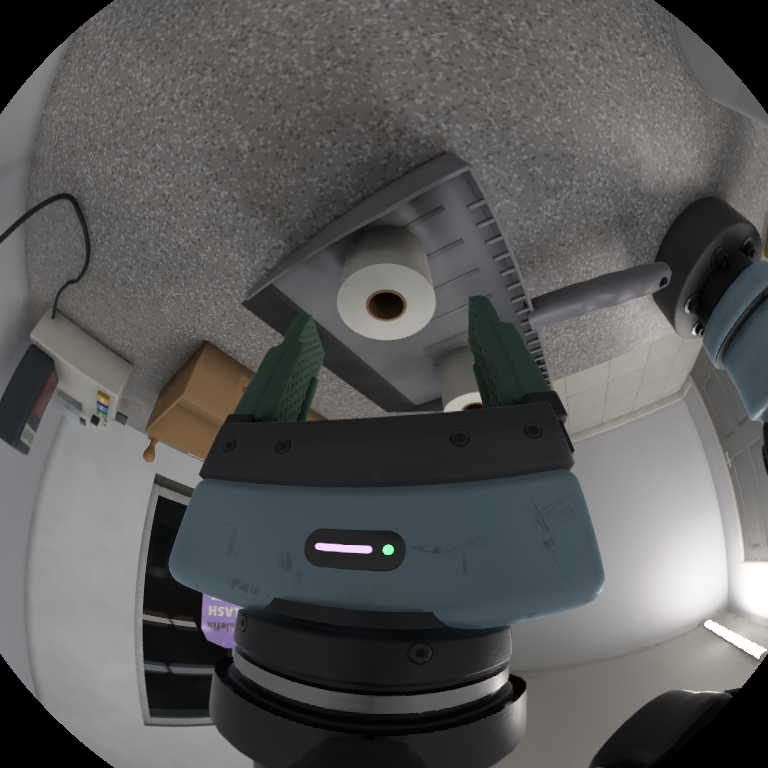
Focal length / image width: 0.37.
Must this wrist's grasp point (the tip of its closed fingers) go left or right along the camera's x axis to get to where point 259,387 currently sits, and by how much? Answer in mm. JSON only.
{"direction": "left", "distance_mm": 53}

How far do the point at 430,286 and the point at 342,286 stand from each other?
5.0 cm

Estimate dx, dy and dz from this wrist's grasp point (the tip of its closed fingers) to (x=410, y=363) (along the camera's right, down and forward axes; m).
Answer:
(0.024, 0.010, 0.149)

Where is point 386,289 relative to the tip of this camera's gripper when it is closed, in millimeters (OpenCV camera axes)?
(-3, -23, 6)

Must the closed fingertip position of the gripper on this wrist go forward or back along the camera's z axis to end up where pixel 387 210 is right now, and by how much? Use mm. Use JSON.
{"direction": "back", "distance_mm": 23}

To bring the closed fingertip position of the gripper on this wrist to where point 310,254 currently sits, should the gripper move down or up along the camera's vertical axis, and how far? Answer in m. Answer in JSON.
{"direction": "up", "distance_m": 0.052}

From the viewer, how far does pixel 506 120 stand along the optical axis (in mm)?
107

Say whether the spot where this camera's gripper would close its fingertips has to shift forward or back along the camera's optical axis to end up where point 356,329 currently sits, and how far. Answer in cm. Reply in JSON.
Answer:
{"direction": "forward", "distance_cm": 3.3}

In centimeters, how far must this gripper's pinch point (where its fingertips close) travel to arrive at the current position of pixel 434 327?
11.5

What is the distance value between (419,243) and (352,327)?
75 mm

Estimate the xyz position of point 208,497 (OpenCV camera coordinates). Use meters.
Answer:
(-0.043, 0.028, 0.057)

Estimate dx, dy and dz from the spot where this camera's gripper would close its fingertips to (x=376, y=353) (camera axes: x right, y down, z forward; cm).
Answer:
(-1.2, 0.0, 13.6)

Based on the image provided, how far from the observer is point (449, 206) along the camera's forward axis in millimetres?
161

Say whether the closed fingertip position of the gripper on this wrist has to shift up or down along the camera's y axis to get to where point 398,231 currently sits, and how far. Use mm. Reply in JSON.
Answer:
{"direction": "up", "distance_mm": 70}

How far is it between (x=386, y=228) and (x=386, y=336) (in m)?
0.075

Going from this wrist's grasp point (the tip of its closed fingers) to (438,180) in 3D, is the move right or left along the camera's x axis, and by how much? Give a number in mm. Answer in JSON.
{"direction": "right", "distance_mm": 23}

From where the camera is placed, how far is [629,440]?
7.206ft

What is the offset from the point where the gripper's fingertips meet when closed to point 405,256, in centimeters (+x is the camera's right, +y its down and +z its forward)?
(0.8, -4.2, 0.0)

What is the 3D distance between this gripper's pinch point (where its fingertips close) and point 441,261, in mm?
87

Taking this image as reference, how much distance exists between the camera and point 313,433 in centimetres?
6.9
